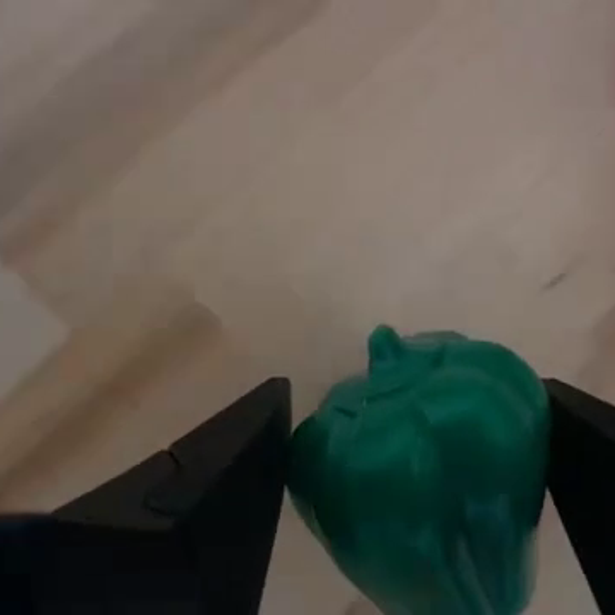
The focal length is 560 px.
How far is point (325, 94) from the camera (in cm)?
13.6
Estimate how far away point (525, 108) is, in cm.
14.4
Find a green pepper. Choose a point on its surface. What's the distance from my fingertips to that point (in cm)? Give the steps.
Where the fingertips would meet: pixel (413, 409), depth ≈ 11.0 cm
Green pepper: pixel (421, 443), depth ≈ 8.6 cm
Ahead = object depth - fingertip depth = 8.6 - 11.0 = -2.4 cm
Right of the fingertips ≈ -0.1 cm
Down from the fingertips ≈ 0.1 cm
Distance = √(ahead² + right² + down²) = √((-2.4)² + (-0.1)² + 0.1²) = 2.4 cm
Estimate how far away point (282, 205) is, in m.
0.13
